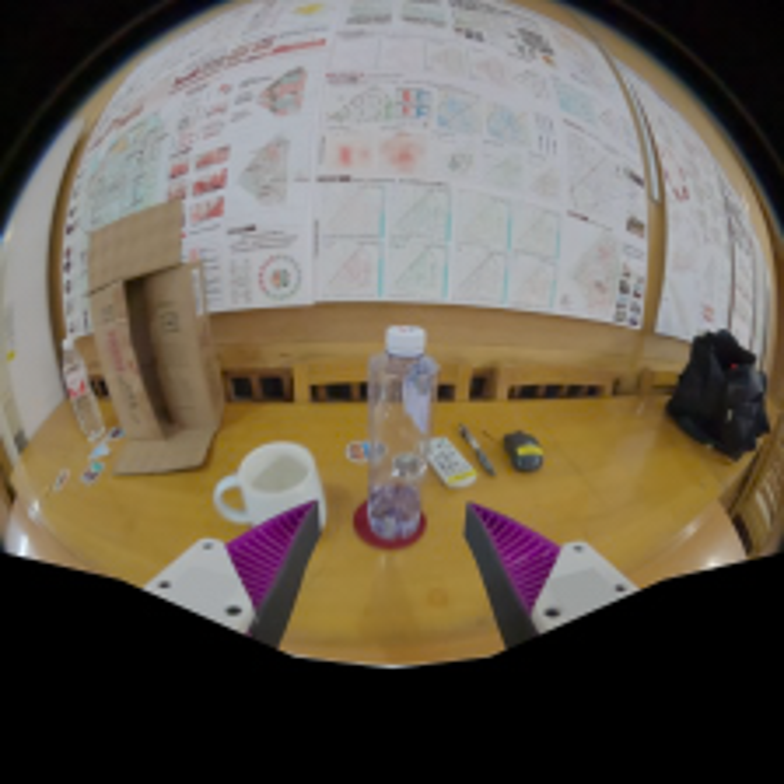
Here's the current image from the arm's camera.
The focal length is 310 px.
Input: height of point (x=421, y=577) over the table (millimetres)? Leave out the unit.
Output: 0
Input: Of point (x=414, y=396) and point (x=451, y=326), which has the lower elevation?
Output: point (x=451, y=326)
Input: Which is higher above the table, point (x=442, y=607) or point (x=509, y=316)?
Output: point (x=509, y=316)
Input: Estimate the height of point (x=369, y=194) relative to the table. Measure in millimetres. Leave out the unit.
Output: 400
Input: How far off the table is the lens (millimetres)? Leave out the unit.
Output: 309
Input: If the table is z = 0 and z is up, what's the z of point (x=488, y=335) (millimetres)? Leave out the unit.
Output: 128
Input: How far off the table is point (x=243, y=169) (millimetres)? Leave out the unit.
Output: 477
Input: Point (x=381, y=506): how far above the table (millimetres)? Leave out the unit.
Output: 60
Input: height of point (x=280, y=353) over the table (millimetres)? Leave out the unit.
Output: 84
